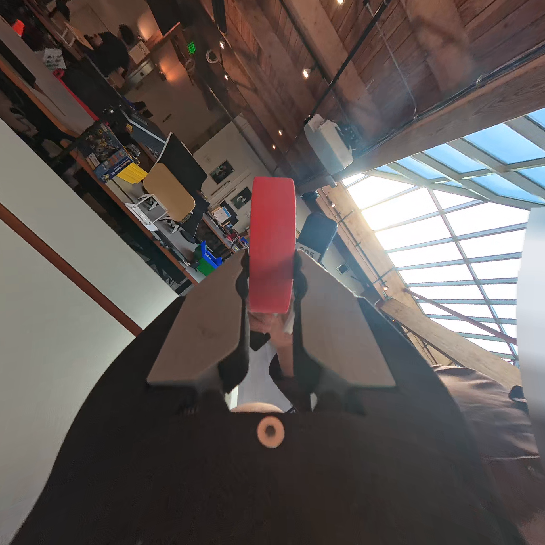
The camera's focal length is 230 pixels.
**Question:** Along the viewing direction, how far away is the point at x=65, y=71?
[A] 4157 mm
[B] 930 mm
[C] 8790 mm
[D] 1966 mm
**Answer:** D

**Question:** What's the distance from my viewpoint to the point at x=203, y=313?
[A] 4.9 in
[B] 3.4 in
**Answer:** B

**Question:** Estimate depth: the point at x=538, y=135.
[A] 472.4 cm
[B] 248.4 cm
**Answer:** B

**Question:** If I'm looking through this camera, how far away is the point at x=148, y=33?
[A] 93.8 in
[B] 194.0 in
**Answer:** B

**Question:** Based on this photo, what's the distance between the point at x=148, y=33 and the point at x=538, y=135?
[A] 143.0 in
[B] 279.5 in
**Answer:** B

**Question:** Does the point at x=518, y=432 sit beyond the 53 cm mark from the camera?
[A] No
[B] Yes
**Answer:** A

